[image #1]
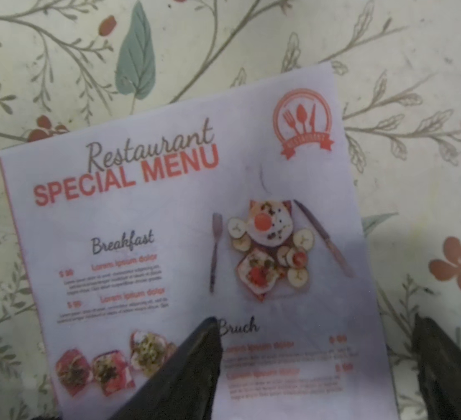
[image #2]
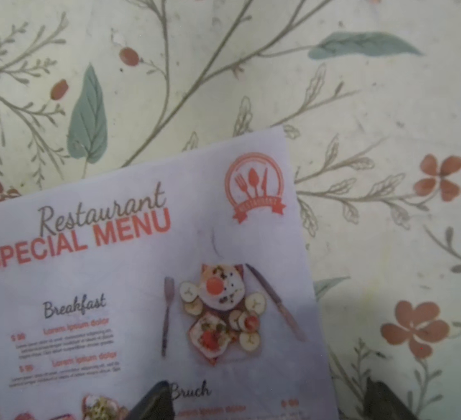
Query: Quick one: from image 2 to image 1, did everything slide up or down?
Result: up
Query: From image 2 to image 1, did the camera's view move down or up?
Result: down
